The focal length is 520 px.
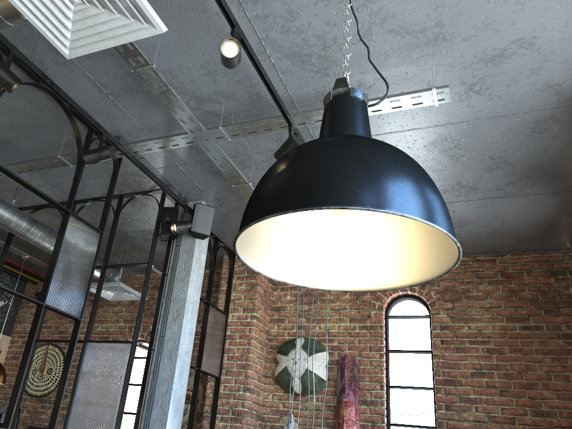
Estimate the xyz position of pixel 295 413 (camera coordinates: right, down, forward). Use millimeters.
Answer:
(82, 1807, 4791)

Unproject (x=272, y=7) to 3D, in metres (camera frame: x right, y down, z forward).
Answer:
(-0.07, -0.97, 2.43)

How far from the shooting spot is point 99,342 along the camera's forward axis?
3.71 m

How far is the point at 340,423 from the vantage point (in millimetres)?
4519

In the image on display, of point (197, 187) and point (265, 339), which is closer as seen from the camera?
point (197, 187)

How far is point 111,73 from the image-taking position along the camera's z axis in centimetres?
290

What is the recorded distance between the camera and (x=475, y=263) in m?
4.85

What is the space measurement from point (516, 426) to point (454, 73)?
2.90 meters

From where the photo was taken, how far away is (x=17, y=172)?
3.77 metres

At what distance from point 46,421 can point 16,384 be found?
3.51 meters

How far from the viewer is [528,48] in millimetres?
2604

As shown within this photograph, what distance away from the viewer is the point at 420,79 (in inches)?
111

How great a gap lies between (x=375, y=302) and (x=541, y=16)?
122 inches

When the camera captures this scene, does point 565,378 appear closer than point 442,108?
No

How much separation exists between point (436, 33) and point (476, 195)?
1.70m

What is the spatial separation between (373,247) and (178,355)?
2.63 m

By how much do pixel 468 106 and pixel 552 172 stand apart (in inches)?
38.3

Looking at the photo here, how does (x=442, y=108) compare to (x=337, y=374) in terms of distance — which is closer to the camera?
(x=442, y=108)

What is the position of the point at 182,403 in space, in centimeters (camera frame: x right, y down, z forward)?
(-75, 137, 373)

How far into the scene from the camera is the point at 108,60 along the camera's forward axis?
2.81m

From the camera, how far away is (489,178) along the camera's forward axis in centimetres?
369

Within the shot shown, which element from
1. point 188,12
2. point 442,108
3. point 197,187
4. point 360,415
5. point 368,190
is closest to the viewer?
point 368,190

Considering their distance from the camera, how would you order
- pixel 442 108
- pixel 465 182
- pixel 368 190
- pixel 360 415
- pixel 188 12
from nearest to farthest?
pixel 368 190 < pixel 188 12 < pixel 442 108 < pixel 465 182 < pixel 360 415
